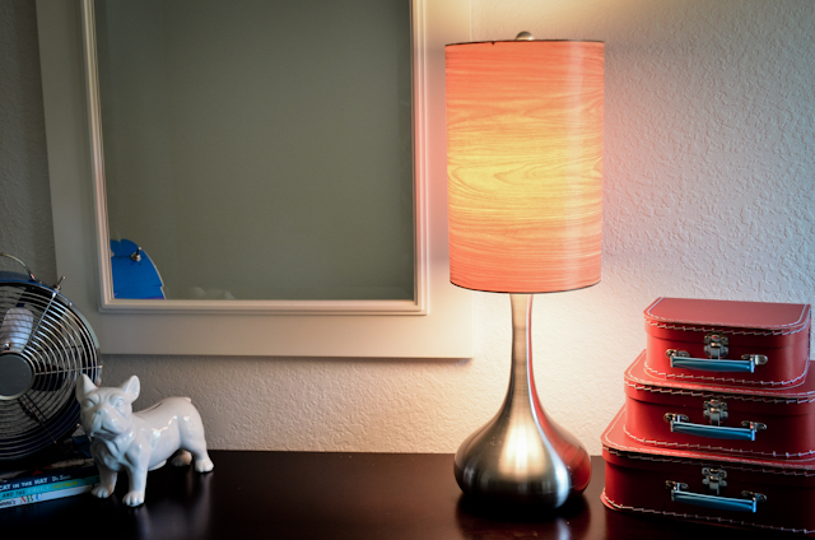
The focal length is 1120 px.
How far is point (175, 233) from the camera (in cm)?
168.9
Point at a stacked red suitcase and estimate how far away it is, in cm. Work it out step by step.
Position in the image: (720, 418)
Endpoints: (699, 520), (737, 303)
Span in pixels = √((737 - 699)² + (520 - 303)²) = 220 px
True span ≈ 27.0 cm
Depth = focal length · true span / span in pixels = 1120 · 27.0 / 220 = 137.5 cm
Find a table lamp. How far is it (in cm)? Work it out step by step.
Position in the image: (525, 234)
Endpoints: (521, 502), (525, 32)
Span in pixels = √((525 - 521)² + (502 - 32)²) = 470 px
True span ≈ 56.9 cm
Depth = focal length · true span / span in pixels = 1120 · 56.9 / 470 = 135.6 cm
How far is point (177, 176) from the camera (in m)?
1.68
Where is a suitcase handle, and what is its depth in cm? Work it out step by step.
Position in the image: (713, 429)
Endpoints: (665, 420), (764, 429)
Span in pixels = √((764 - 665)² + (429 - 420)²) = 99 px
True span ≈ 12.2 cm
Depth = focal length · true span / span in pixels = 1120 · 12.2 / 99 = 138.0 cm
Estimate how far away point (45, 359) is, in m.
1.57
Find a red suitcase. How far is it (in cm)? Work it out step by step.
Position in the image: (727, 341)
Endpoints: (648, 336), (809, 347)
Span in pixels = √((809 - 648)² + (347 - 336)²) = 161 px
True span ≈ 19.7 cm
Depth = focal length · true span / span in pixels = 1120 · 19.7 / 161 = 137.0 cm
